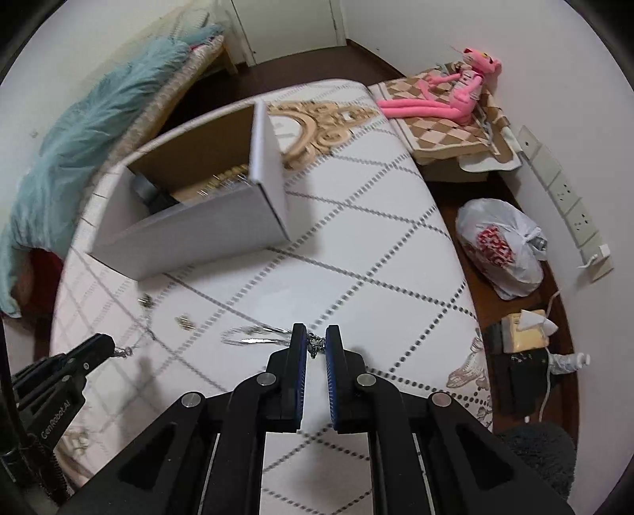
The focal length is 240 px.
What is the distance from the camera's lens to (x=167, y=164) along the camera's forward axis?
0.709 ft

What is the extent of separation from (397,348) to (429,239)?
86 millimetres

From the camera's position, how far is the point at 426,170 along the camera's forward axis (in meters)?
0.571

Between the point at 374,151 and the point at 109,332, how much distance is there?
1.137ft

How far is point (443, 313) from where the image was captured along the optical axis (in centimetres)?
14.9

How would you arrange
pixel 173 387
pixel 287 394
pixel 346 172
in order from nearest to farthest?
pixel 287 394, pixel 173 387, pixel 346 172

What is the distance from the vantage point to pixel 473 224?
1.711 feet

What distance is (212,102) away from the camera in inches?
53.88

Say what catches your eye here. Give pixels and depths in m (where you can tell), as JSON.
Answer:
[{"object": "power strip", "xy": [566, 202]}, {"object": "silver bracelet chain", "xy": [258, 335]}, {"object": "pink plush toy", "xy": [447, 99]}, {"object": "plastic bag", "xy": [499, 249], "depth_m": 0.420}]

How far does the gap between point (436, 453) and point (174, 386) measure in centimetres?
19.1

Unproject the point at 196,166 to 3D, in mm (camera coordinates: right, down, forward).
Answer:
(-131, -114, 229)

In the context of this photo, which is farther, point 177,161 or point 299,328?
point 177,161

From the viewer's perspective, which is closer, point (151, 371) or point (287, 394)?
point (287, 394)

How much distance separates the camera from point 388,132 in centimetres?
23.1

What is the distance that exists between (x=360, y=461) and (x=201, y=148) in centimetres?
30.4

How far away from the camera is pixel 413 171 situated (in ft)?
0.666

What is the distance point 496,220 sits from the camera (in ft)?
1.582

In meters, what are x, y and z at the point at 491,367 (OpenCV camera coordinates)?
(0.451, 0.251, 0.467)
